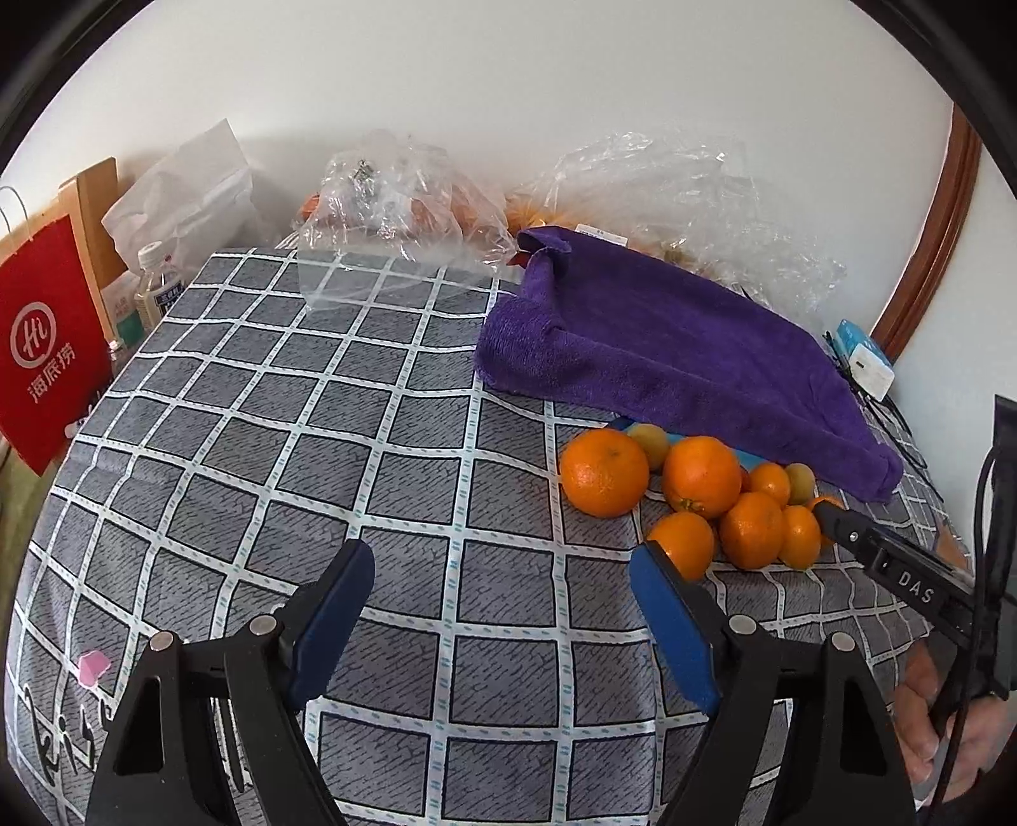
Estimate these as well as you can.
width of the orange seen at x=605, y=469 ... 0.040 m
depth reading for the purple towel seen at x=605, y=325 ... 0.282 m
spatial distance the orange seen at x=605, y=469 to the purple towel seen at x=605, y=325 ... 0.160 m
